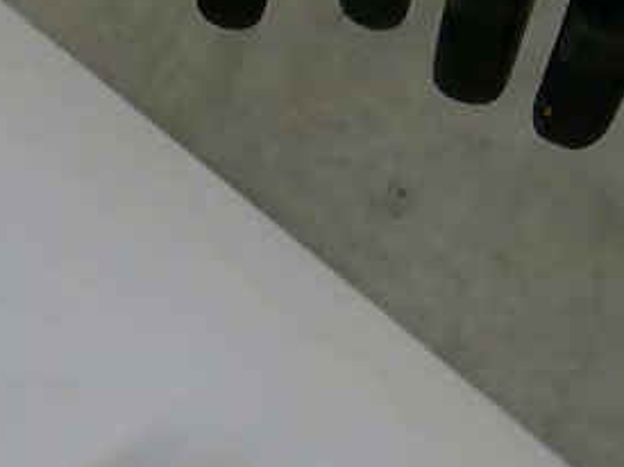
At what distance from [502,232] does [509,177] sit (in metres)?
0.04

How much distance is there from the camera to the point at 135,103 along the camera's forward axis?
29.04 inches

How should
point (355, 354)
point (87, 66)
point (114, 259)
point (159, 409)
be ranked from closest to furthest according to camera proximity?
1. point (159, 409)
2. point (114, 259)
3. point (355, 354)
4. point (87, 66)

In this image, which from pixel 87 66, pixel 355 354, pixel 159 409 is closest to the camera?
pixel 159 409

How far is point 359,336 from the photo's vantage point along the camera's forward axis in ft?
2.02

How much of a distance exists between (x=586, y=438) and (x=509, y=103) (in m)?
0.24

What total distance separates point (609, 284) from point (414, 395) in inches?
6.18

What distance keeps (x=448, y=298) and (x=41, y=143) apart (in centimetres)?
31.0

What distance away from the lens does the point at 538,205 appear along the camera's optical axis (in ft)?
2.11

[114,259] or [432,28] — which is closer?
[114,259]

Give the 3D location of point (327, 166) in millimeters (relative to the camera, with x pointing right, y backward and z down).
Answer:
(10, -691, -49)

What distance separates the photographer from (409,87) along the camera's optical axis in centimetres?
66.3

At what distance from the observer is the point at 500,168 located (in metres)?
0.65

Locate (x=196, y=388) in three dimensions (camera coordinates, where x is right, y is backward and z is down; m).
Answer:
(-0.057, -0.436, 0.077)

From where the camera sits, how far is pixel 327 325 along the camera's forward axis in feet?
1.98

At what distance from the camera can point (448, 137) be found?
2.158 ft

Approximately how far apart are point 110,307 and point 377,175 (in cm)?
28.6

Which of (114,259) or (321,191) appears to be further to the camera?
(321,191)

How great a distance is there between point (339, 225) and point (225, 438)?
11.93 inches

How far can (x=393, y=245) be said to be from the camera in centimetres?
68.2

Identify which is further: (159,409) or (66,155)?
(66,155)

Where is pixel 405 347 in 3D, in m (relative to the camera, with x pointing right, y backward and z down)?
(0.066, -0.653, 0.083)

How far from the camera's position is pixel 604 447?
0.65 m
